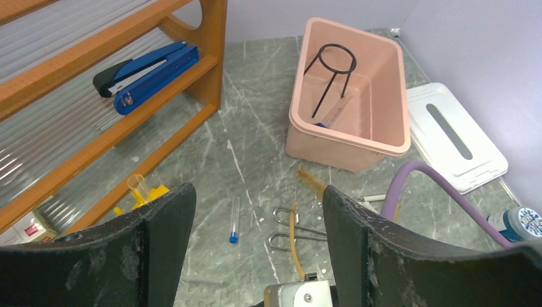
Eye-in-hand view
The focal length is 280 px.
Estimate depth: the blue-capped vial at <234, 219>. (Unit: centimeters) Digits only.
49.4
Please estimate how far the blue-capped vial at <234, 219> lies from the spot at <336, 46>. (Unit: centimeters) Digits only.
40.7
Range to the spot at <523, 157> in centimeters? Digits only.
65.6
